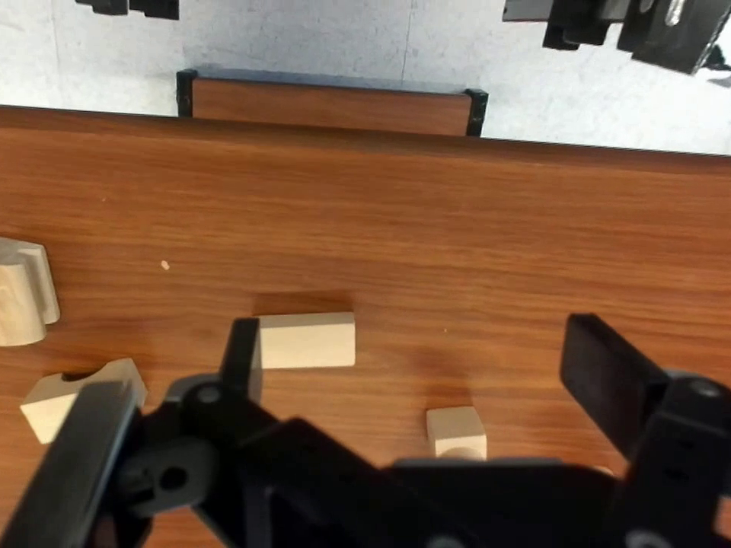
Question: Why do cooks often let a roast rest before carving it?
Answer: Resting helps the meat hold on to its juices, so less runs out when it is cut.

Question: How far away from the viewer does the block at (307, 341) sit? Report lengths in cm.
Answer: 32.5

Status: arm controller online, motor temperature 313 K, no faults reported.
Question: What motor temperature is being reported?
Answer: The motor temperature is reported as 313 K.

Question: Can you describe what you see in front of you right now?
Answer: I'm looking down at a brown wooden-looking table with several pale wooden blocks of different shapes on it. My black gripper fingers are in view near the bottom, and a light floor shows beyond the table's edge.

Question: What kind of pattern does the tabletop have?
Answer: Streaky wood grain

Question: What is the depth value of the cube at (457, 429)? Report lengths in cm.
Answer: 34.7

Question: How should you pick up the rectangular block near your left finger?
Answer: I should line my fingers up with two opposite flat sides of the block and close gently so it doesn't twist or slip.

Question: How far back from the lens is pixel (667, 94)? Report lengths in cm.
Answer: 109.0

